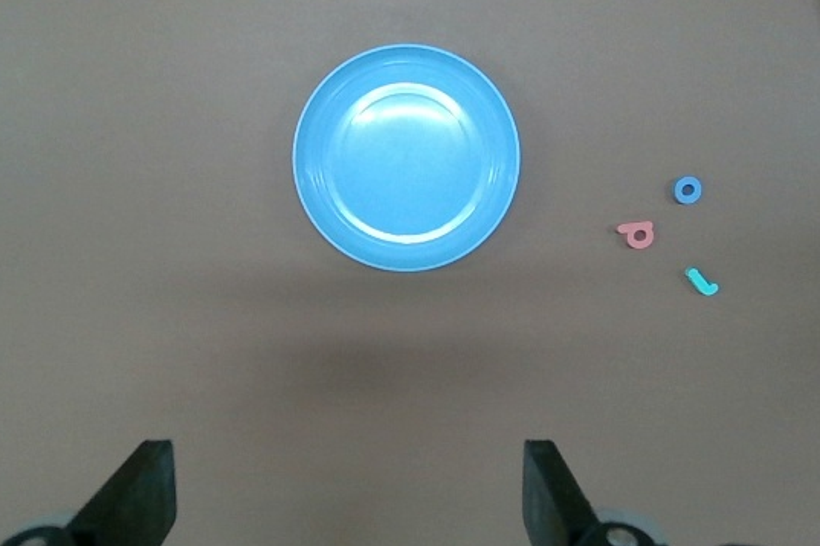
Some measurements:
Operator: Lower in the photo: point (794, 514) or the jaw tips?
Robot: point (794, 514)
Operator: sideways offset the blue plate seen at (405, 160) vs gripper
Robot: right by 2.5 centimetres
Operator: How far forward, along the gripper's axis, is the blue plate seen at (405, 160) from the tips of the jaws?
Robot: 37.9 centimetres
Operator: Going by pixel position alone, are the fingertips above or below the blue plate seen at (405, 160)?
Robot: below
